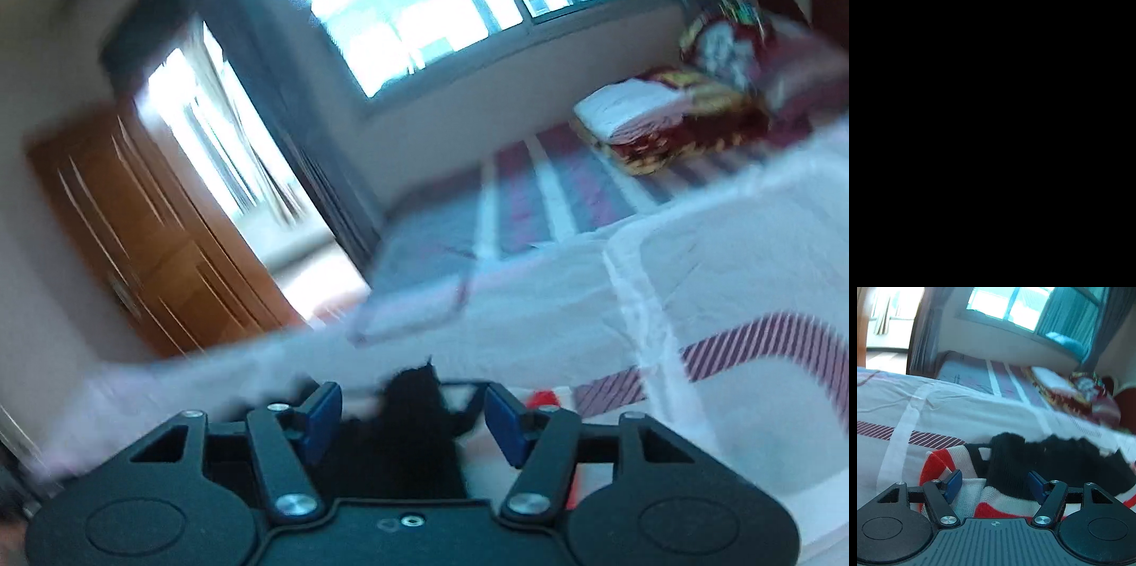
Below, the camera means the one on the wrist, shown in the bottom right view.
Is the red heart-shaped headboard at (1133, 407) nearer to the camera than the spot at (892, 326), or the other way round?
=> That's the red heart-shaped headboard at (1133, 407).
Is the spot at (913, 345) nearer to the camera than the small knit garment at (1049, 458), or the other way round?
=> That's the small knit garment at (1049, 458).
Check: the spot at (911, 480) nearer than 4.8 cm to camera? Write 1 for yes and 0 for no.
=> 0
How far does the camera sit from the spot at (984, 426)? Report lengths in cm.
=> Maybe 21.1 cm.
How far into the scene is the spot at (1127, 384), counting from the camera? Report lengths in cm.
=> 139.9 cm, roughly.
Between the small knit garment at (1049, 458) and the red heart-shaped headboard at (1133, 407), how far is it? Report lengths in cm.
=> Estimated: 187.0 cm.
